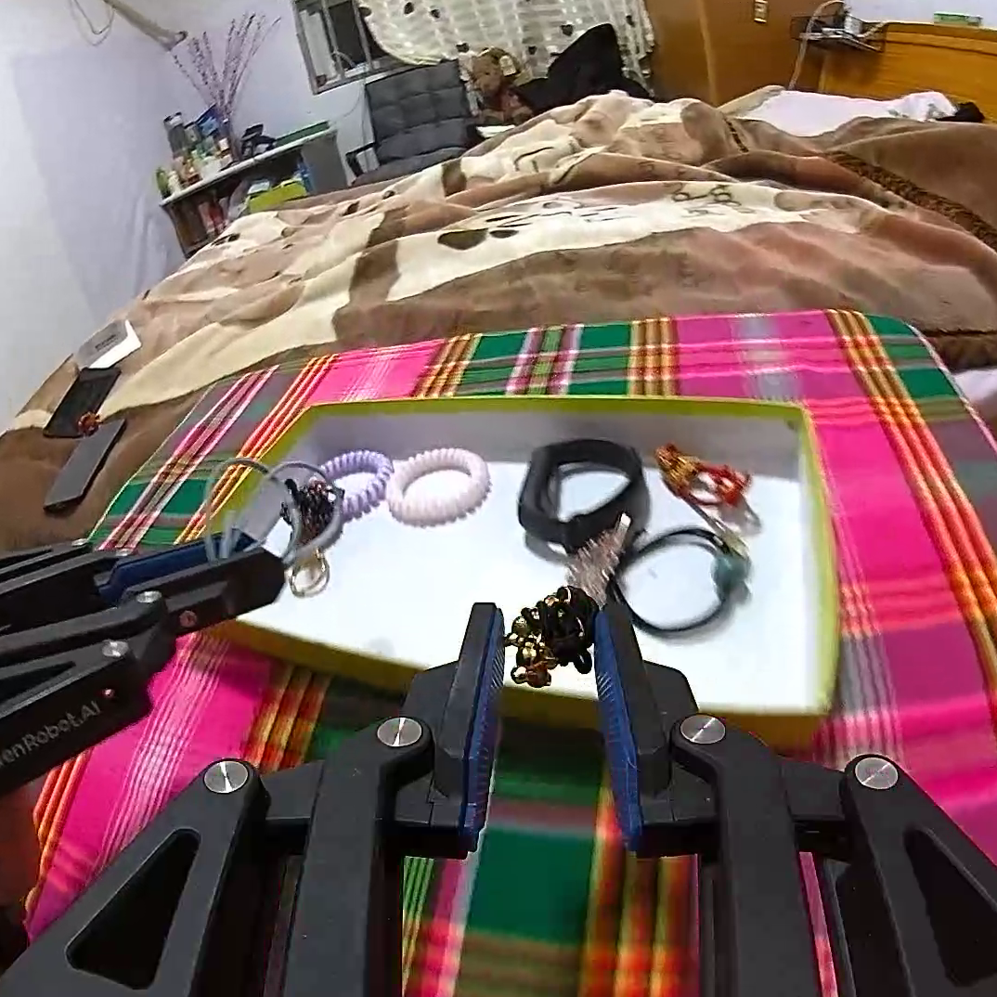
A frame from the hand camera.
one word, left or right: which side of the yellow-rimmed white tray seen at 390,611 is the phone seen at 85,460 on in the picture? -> Left.
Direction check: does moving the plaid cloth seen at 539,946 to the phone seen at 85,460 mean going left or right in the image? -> Left.
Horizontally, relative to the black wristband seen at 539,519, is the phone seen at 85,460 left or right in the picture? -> Left.
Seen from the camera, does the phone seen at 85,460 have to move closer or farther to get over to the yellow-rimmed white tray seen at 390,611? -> Closer.
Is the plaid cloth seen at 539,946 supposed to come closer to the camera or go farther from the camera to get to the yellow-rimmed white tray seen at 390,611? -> Farther.
